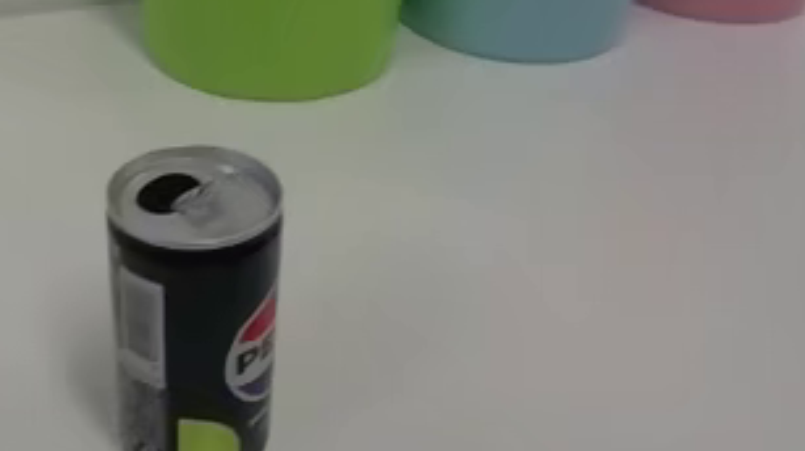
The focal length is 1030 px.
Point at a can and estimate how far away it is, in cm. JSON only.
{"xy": [195, 258], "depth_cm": 29.2}
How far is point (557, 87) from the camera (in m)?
0.590
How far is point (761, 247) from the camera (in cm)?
47.2
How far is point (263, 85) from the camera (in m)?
0.558
